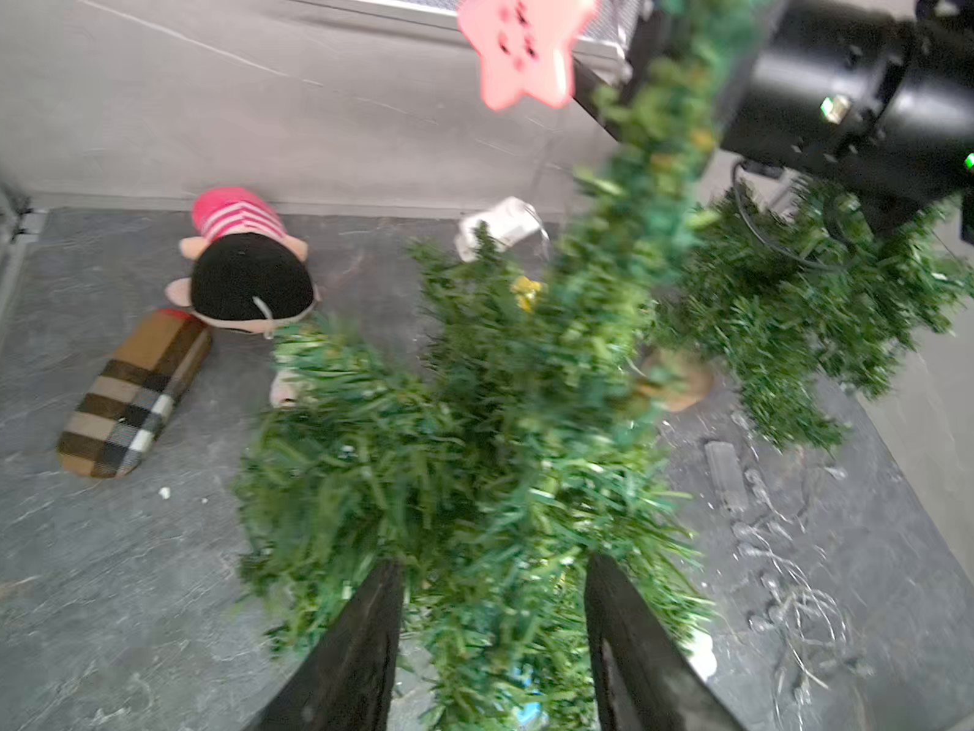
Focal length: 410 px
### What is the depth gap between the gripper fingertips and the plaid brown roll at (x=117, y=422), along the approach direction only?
23.3 centimetres

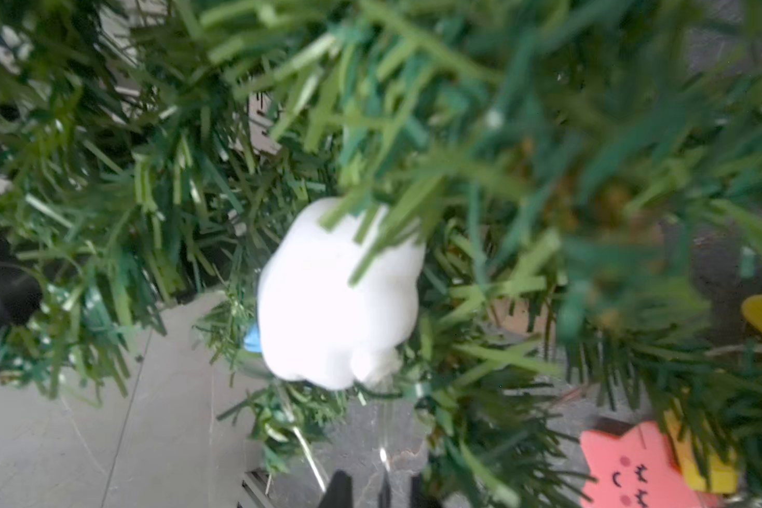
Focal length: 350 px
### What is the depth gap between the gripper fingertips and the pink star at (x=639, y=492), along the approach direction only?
5.6 centimetres

